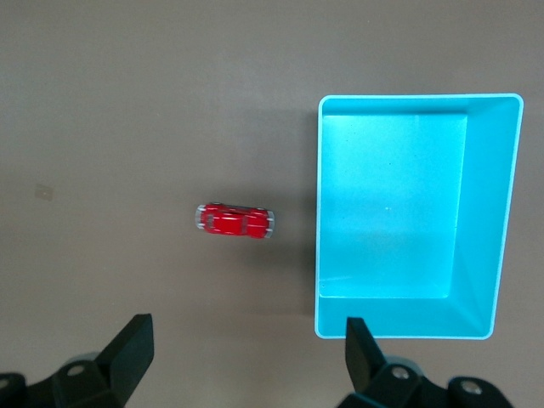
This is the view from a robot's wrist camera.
> Is pixel [43, 88] less than 8 inches from the camera? Yes or no?
No.
> Is the toy at [236, 221] less than 9 inches from the camera? Yes or no?
No.
> Is pixel [150, 98] less than 8 inches from the camera? Yes or no?
No.
> Is pixel [213, 110] less than 10 inches from the camera? Yes or no?
No.
> Is pixel [423, 274] less than 40 inches from the camera? Yes or no?
Yes.
> Is pixel [506, 167] less than 32 inches from the camera? Yes or no?
Yes.
> distance from camera to pixel [30, 78]? Use a full sentence.
Relative to the camera, pixel [30, 78] sits at a depth of 19.5 inches.
